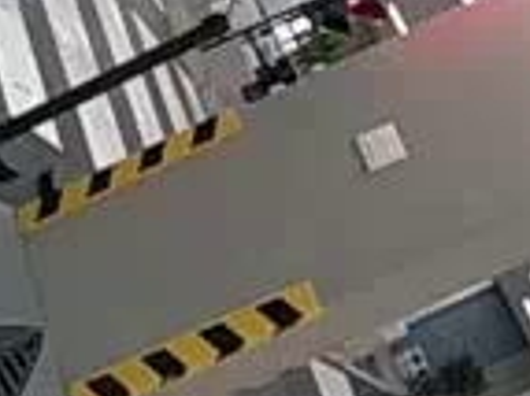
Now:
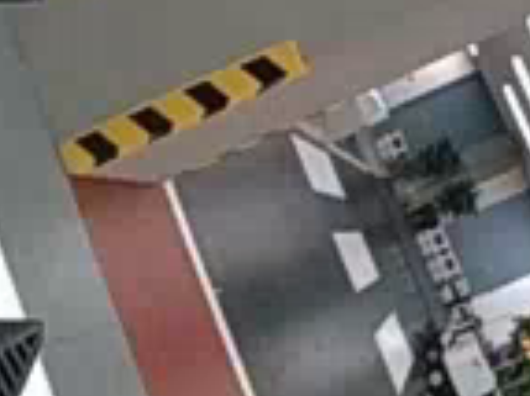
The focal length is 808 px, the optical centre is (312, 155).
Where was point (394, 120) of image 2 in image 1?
[413, 335]
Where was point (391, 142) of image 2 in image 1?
[410, 358]
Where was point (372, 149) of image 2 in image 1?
[391, 367]
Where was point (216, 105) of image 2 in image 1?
[231, 347]
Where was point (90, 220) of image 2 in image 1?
out of view
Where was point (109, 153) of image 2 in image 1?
out of view
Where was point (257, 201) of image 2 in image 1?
out of view
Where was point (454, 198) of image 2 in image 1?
out of view
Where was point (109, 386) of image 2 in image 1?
out of view
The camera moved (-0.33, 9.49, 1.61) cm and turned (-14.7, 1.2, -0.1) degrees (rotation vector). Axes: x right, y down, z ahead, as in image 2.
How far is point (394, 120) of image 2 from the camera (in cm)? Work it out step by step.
Same point in image 1: (413, 335)
Lens distortion: small
Without the rotation = (413, 335) rotated by (14.7, -1.2, 0.1) degrees = (393, 125)
Parallax in y = 125 - 120 = 5 px, too small to triangulate
Depth by eye ≈ 1037.2 cm
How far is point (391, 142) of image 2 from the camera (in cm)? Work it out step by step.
Same point in image 1: (410, 358)
Lens distortion: small
Without the rotation = (410, 358) rotated by (14.7, -1.2, 0.1) degrees = (390, 147)
Parallax in y = 147 - 142 = 5 px, too small to triangulate
Depth by eye ≈ 1036.1 cm
